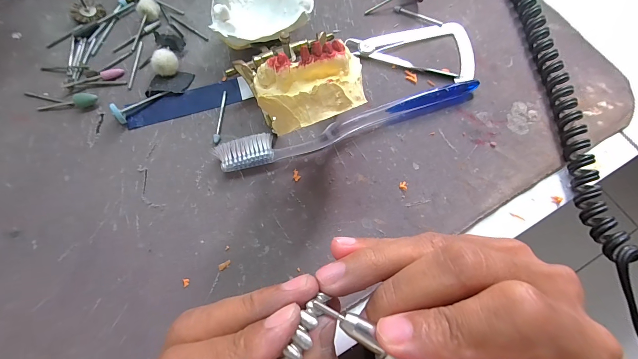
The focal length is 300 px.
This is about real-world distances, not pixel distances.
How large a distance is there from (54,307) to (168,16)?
0.23 m

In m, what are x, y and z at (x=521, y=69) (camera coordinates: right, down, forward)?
(0.155, -0.084, 0.233)

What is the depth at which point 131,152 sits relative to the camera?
0.20 meters

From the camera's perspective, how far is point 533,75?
0.23 meters

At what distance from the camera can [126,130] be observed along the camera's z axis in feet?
0.69

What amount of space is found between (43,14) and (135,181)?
177mm

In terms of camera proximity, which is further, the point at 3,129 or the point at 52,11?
the point at 52,11

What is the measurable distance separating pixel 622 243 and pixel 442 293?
14.9cm

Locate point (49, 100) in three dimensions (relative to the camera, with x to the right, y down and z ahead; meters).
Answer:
(-0.203, -0.060, 0.218)

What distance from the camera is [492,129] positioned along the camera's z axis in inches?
8.47

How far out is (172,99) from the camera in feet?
0.72

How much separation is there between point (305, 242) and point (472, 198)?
114 millimetres

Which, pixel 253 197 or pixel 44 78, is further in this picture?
pixel 44 78

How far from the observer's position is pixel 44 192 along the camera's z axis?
19.5 cm

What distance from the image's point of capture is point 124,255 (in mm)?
181

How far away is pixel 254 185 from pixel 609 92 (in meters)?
0.27

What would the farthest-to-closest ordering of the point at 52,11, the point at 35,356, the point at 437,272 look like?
the point at 52,11
the point at 35,356
the point at 437,272

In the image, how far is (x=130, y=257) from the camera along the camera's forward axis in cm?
18.1

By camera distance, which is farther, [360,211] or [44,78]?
[44,78]

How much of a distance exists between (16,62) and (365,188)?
0.29m

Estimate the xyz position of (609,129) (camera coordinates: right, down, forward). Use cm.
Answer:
(20.5, -3.6, 21.7)

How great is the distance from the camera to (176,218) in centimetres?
19.1

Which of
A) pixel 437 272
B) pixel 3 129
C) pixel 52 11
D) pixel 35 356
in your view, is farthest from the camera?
pixel 52 11
